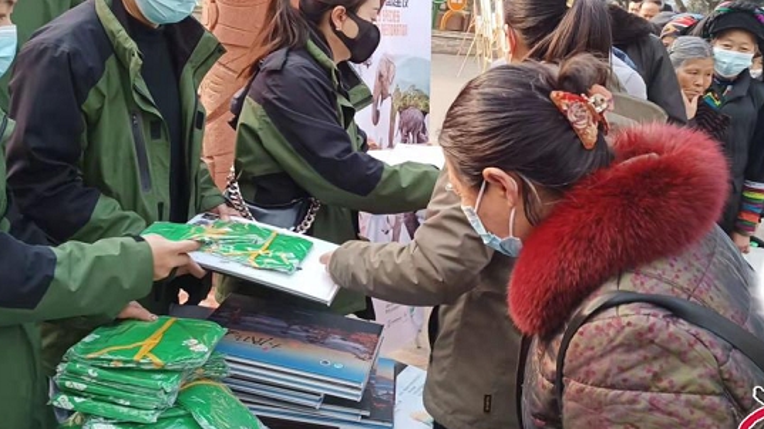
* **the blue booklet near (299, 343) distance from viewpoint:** 140.7 centimetres
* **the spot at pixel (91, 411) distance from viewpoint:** 114.2 centimetres
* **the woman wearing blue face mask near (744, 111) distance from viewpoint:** 278.1 centimetres
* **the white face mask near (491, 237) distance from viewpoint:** 118.8 centimetres
